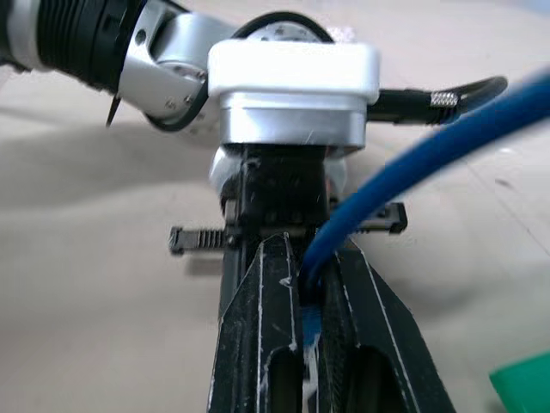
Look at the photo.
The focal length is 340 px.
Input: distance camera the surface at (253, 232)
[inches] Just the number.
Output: 5.1
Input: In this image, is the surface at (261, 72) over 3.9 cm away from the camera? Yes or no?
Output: Yes.
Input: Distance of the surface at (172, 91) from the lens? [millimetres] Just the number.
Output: 182
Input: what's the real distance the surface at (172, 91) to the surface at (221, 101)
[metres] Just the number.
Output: 0.101
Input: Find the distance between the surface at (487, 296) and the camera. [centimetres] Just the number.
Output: 18.2
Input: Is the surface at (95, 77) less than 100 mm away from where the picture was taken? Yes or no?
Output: No.
